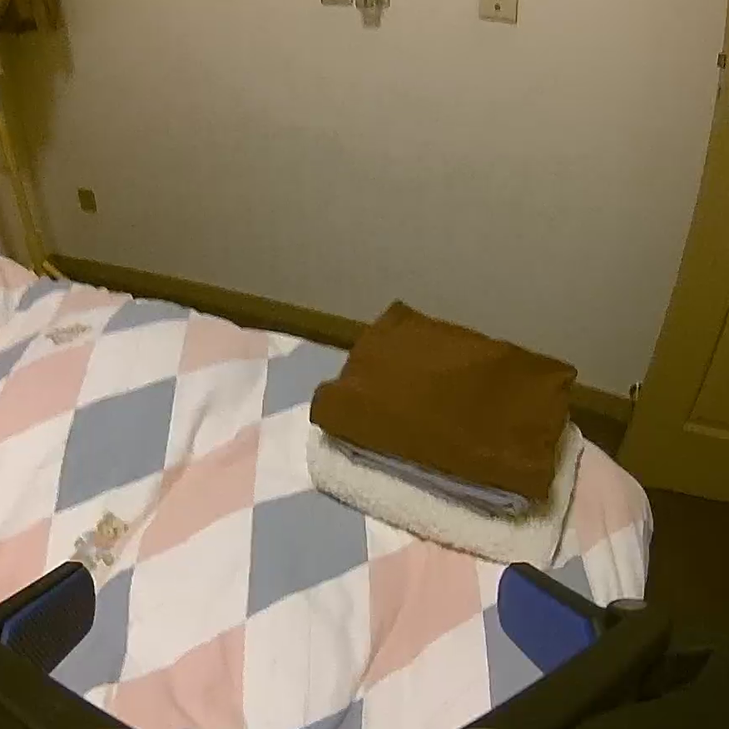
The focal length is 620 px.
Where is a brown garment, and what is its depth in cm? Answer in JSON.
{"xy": [450, 399], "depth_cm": 61.0}
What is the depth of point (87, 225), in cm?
213.4
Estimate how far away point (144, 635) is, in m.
0.55
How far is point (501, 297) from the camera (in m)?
1.59
